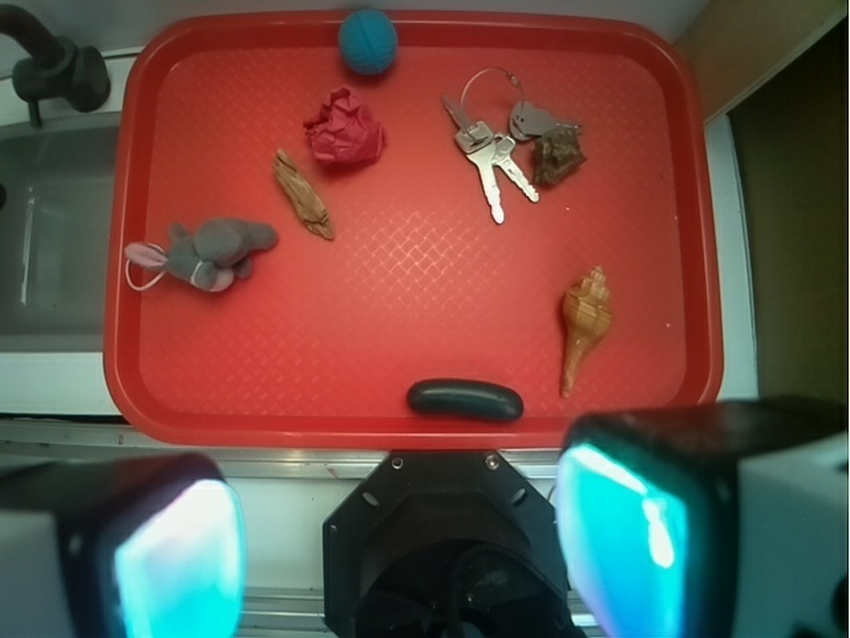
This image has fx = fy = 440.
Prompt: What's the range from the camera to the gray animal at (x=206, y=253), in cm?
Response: 26.1

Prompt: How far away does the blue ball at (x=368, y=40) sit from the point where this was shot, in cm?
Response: 27.7

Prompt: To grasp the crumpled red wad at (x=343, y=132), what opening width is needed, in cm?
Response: 4.6

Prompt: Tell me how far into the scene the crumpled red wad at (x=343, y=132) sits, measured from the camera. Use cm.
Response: 26.1

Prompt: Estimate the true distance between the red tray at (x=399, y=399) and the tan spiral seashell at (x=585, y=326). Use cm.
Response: 12.8

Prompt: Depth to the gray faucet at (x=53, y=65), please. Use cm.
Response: 26.9

